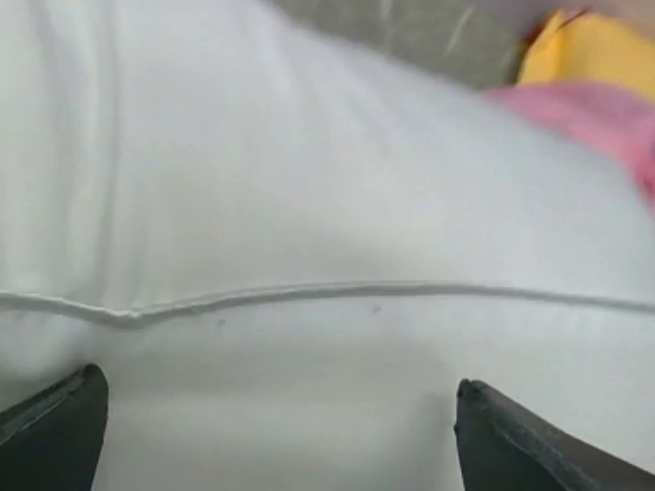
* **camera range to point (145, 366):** 5.8 inches
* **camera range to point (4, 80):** 5.6 inches
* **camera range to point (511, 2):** 23.1 inches
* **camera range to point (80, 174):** 5.7 inches
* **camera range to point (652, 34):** 23.6 inches
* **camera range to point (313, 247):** 6.9 inches
